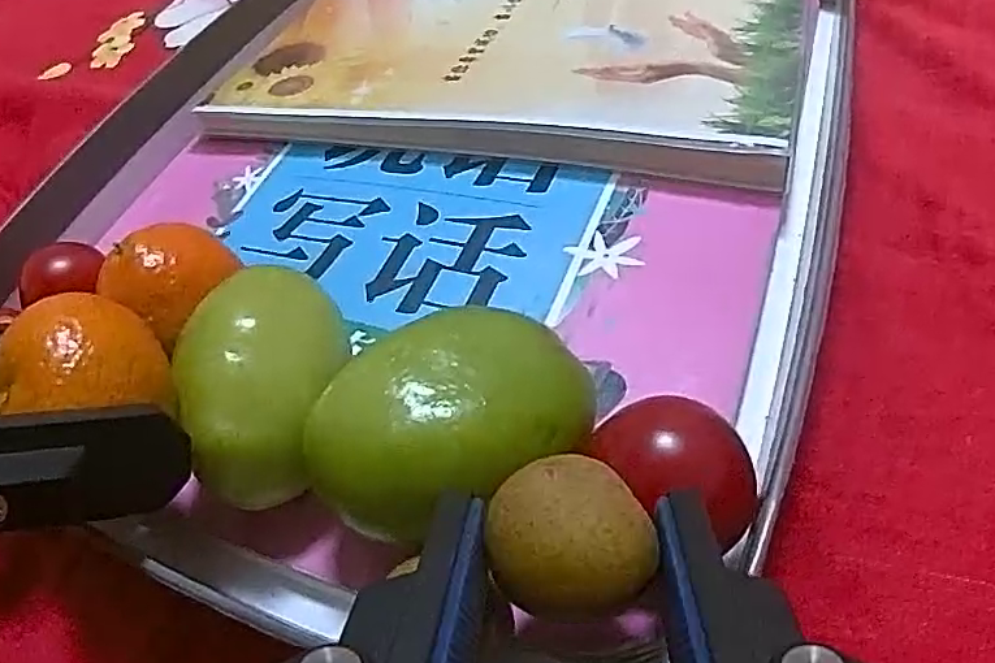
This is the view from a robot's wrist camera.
[request] If motion from the brown fruit at (566, 533)'s position to the orange at (74, 351)'s position continued one more equal step, would it end up to the left or right of the orange at (74, 351)?
A: left
B: right
[reply] A
[request] Facing the camera, which way do I nudge the brown fruit at (566, 533) so it gets nearer the orange at (74, 351), my right or left?
A: right
B: left
[reply] A
